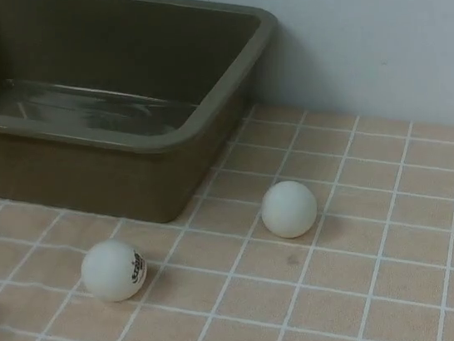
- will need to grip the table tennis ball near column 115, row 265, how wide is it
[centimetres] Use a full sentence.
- The width of the table tennis ball near column 115, row 265 is 3.9 cm.
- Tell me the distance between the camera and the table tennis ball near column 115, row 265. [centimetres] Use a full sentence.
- Relative to the camera, the table tennis ball near column 115, row 265 sits at a depth of 47.0 cm.
